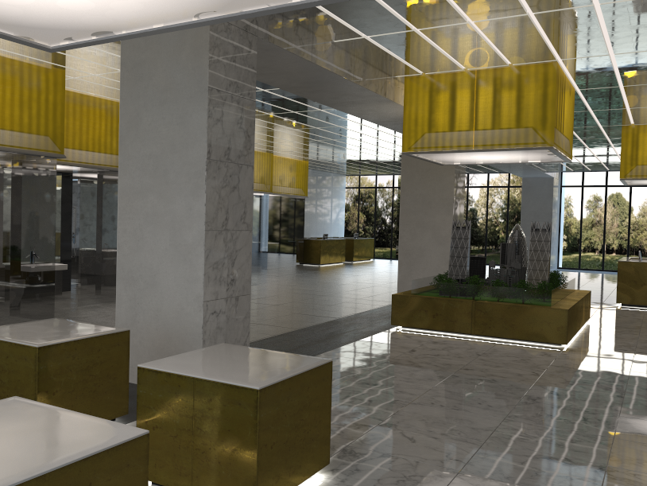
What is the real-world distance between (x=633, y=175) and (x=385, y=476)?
807 inches

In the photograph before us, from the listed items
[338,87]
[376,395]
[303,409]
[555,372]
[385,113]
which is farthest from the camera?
[385,113]

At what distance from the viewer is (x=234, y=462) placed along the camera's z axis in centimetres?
569

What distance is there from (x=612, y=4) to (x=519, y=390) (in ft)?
19.7

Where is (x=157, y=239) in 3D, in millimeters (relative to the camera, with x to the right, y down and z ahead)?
(-2406, -58, 9714)

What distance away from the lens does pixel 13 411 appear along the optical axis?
14.3ft

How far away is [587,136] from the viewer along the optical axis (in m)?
27.8

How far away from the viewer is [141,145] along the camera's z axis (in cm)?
981

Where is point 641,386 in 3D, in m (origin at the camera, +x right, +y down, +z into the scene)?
(4.96, 2.31, 12.41)

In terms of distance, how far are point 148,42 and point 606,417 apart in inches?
322

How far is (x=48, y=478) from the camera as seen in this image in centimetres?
343

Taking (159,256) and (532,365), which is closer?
(159,256)

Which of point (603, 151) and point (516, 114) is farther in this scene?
point (603, 151)

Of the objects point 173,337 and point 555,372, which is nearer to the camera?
point 173,337

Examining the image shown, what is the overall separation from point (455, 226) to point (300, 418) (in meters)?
13.1

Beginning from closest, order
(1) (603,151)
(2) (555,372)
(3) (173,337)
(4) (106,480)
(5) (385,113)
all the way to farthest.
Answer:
(4) (106,480), (3) (173,337), (2) (555,372), (5) (385,113), (1) (603,151)

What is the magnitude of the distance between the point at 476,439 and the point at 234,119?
531 cm

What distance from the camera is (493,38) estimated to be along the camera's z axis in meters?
13.2

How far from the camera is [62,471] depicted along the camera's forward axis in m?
3.52

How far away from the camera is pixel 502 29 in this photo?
12.7 m

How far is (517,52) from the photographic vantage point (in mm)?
14384

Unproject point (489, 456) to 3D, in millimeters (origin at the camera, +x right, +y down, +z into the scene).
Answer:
(1739, 2338, 8035)

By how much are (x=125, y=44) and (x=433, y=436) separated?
6.89 m
